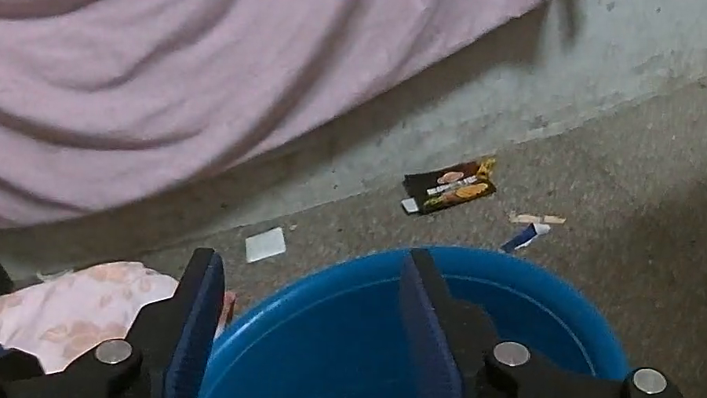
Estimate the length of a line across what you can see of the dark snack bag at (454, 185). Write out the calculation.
Physical size: about 21.4 cm
Edge pixels: (404, 198), (491, 177)
Size in the image = sqrt((491 - 404)^2 + (198 - 177)^2) = 89 px
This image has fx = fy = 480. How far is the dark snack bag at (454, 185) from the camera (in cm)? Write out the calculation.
Depth = focal length * physical size / size in the image = 480 * 21.4 / 89 = 115.4 cm
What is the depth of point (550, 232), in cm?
85.6
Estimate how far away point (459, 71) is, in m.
1.062
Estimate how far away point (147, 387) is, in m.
0.073
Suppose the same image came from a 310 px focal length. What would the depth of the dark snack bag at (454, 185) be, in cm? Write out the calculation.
Depth = focal length * physical size / size in the image = 310 * 21.4 / 89 = 74.5 cm
